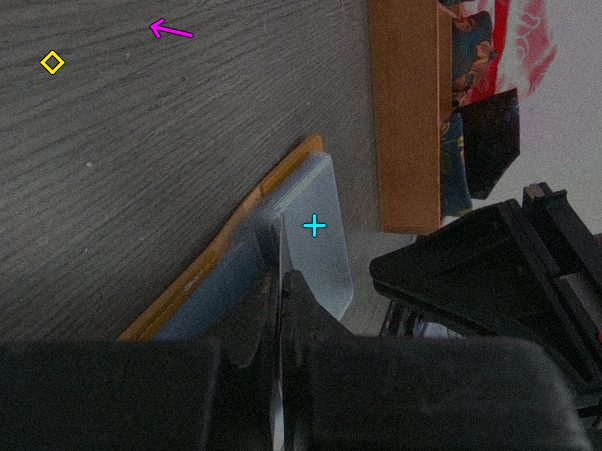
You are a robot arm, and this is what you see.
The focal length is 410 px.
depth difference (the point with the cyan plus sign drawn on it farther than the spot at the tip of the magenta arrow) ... 61 mm.
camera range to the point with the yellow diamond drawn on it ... 89 mm.
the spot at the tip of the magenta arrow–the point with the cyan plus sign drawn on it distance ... 97 mm.
